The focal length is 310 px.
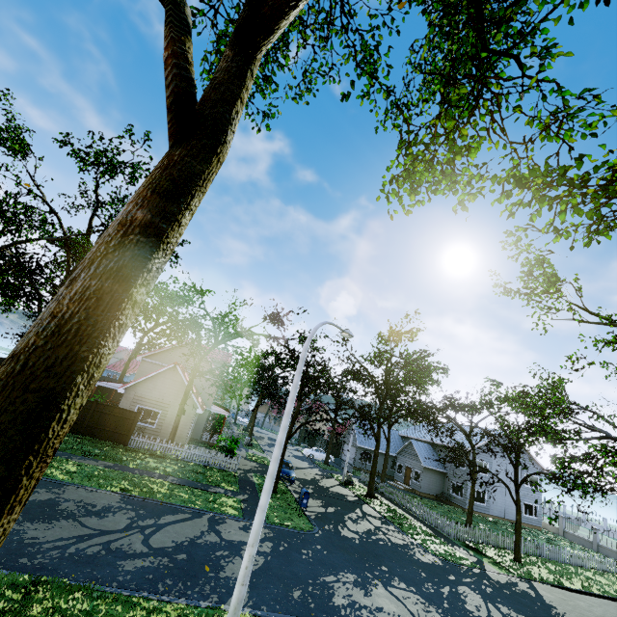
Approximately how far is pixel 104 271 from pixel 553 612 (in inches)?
892

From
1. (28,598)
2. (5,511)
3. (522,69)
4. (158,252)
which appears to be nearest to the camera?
(5,511)

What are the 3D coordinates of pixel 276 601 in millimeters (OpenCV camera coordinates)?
(-990, 8966, 9453)

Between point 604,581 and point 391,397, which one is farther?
point 391,397

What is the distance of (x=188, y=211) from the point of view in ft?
17.1

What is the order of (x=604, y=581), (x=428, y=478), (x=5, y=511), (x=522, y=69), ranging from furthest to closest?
1. (x=428, y=478)
2. (x=604, y=581)
3. (x=522, y=69)
4. (x=5, y=511)

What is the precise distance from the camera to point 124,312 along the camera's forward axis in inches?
176

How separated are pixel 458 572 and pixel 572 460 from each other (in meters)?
8.32

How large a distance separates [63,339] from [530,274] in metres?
19.5

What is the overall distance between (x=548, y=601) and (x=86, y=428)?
93.9 ft

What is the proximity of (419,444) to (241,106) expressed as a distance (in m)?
43.4

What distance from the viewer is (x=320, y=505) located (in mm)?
21359

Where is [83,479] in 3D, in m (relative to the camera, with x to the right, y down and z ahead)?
(-10.60, 8.06, 14.53)

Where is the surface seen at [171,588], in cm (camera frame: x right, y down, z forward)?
(-389, 792, 873)

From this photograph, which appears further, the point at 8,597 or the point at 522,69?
the point at 522,69

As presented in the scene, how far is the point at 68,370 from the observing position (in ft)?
12.8

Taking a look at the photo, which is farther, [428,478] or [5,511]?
[428,478]

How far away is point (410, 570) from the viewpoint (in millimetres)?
14562

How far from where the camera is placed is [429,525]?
23.7m

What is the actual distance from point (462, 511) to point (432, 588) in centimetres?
2458

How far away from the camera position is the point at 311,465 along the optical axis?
126 feet

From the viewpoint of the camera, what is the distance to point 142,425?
2545cm

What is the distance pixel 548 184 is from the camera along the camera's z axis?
5676 mm
